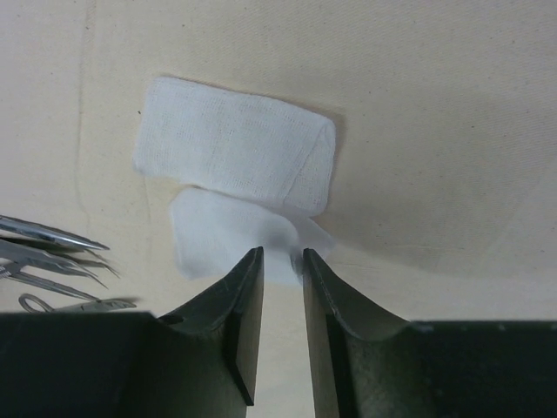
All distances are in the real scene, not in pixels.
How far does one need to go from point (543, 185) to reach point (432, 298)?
0.07 metres

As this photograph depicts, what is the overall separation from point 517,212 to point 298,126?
86 mm

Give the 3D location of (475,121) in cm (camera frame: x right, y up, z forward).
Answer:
(6.1, 3.0, 10.9)

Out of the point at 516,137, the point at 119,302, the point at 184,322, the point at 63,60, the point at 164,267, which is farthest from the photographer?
the point at 119,302

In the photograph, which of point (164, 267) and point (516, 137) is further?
point (164, 267)

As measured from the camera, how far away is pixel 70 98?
147mm

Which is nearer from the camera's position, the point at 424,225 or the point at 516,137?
the point at 516,137

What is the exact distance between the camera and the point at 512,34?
0.307 ft

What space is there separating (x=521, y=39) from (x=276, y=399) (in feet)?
0.88

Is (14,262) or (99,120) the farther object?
(14,262)

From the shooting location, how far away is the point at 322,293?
0.10 metres

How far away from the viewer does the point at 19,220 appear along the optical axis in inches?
8.36

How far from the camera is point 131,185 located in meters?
0.17

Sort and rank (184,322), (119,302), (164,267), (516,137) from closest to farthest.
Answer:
(184,322) < (516,137) < (164,267) < (119,302)

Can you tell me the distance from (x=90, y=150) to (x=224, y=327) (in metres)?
0.13

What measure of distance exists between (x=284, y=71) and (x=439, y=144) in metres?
0.06

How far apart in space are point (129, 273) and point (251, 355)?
129 mm

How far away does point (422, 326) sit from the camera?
0.03 m

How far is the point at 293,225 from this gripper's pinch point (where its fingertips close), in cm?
1.4

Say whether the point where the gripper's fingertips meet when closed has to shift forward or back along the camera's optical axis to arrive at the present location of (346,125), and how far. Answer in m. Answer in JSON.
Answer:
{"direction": "back", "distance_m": 0.028}

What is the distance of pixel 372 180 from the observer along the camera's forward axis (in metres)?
0.13

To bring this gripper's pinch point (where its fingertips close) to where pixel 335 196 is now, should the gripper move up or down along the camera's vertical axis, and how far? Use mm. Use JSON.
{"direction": "up", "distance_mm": 25}

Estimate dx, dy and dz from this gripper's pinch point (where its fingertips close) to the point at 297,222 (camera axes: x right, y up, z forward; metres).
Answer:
(0.007, 0.014, 0.003)

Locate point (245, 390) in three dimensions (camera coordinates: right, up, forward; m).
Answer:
(-0.012, -0.052, 0.101)

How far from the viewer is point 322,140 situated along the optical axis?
124 millimetres

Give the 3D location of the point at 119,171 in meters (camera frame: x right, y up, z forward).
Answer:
(-0.080, 0.020, 0.164)

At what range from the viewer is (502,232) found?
5.12 inches
